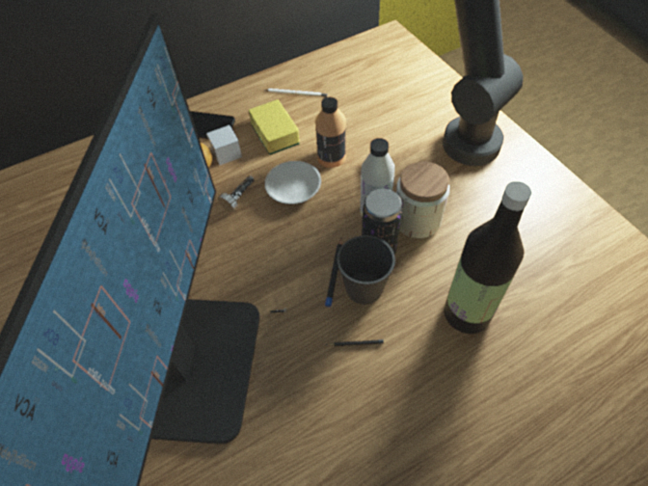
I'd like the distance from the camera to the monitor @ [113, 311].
51.2 centimeters
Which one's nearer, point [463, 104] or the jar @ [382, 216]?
the jar @ [382, 216]
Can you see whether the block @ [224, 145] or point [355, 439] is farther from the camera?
the block @ [224, 145]
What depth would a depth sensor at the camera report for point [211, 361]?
78.6 centimeters
